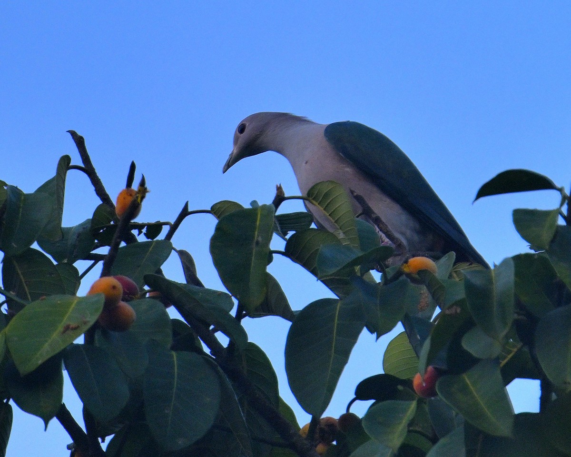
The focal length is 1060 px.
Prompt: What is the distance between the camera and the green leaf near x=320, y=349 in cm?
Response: 110.4

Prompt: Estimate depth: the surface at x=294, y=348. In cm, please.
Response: 110.9

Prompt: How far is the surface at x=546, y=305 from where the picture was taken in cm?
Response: 100.4

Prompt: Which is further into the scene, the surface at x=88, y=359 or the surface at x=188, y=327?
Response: surface at x=188, y=327

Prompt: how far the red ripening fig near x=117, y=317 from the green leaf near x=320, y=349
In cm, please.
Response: 21.3

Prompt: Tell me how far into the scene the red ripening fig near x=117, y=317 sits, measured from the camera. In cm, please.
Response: 104.8

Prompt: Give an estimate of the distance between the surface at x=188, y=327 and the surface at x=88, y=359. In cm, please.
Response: 18.0

